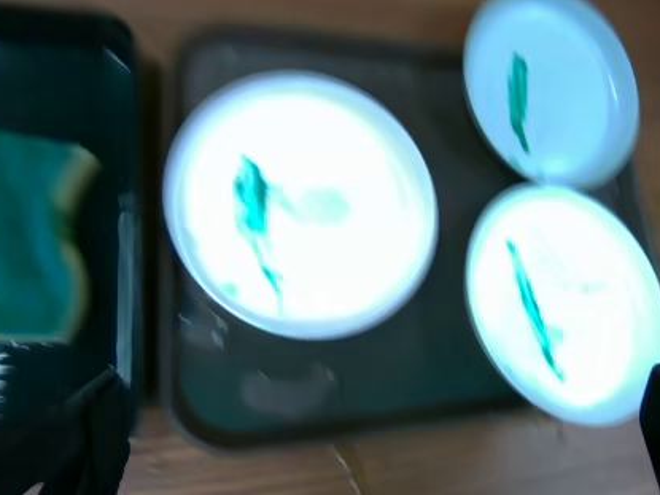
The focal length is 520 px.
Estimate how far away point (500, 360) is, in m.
0.373
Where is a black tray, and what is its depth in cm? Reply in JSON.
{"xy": [260, 389], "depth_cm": 32.7}
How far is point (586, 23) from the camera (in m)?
0.483
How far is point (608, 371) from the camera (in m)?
0.407
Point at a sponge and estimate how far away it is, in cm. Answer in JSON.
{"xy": [11, 177], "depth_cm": 28.5}
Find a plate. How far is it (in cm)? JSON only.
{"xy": [298, 190], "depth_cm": 37.1}
